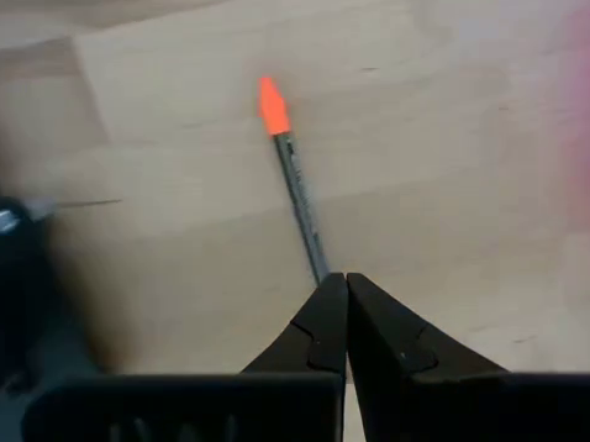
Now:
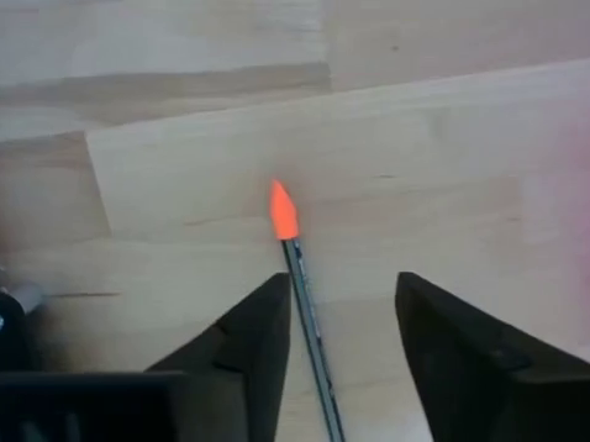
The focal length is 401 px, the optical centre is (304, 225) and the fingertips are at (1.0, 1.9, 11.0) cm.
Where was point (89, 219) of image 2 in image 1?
[86, 128]
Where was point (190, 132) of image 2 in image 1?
[177, 33]
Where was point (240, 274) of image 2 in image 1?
[237, 175]
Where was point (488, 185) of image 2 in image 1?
[472, 75]
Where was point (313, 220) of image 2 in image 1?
[303, 115]
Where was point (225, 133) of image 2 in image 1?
[211, 32]
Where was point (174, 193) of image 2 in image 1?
[167, 96]
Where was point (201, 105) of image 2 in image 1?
[185, 3]
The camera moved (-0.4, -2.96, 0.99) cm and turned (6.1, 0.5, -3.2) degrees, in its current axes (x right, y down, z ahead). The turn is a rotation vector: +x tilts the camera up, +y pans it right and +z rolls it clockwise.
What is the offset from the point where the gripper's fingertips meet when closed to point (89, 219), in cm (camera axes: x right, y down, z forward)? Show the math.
Match in image 1: (86, 128)
Lens distortion: small
With the camera's turn undone = (86, 128) rotated by (-6.1, -0.5, 3.2) degrees = (91, 160)
Parallax in y = 160 - 219 = -59 px
Pixels from centre = 160 - 225 = -65 px
Depth = (focal length * move down - pixels from centre * move ahead) / parallax = (401 * (-2.96) - (-65) * 0.99) / (-59) = (-1186.96 - (-64.35)) / (-59) = -1122.61 / (-59) = 19.0 cm
Right of the camera = (x - centre x) * depth / focal length = (89 - 304) * 19.0 / 401 = -10.2 cm
Down from the camera = (y - centre y) * depth / focal length = (219 - 225) * 19.0 / 401 = -0.3 cm
Offset = (right, down, depth) - fingertips = (-10.2, -0.3, 19.0) - (1.0, 1.9, 11.0) = (-11.2, -2.2, 8.0) cm
If I closed now, would that point be between the fingertips? no
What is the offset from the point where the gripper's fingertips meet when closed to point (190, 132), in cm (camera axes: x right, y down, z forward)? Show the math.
Match in image 1: (177, 33)
Lens distortion: small
With the camera's turn undone = (177, 33) rotated by (-6.1, -0.5, 3.2) degrees = (188, 76)
Parallax in y = 76 - 132 = -56 px
Pixels from centre = 76 - 225 = -149 px
Depth = (focal length * move down - pixels from centre * move ahead) / parallax = (401 * (-2.96) - (-149) * 0.99) / (-56) = (-1186.96 - (-147.51)) / (-56) = -1039.45 / (-56) = 18.6 cm
Right of the camera = (x - centre x) * depth / focal length = (190 - 304) * 18.6 / 401 = -5.3 cm
Down from the camera = (y - centre y) * depth / focal length = (132 - 225) * 18.6 / 401 = -4.3 cm
Offset = (right, down, depth) - fingertips = (-5.3, -4.3, 18.6) - (1.0, 1.9, 11.0) = (-6.3, -6.2, 7.6) cm
If I closed now, would that point be between the fingertips? no
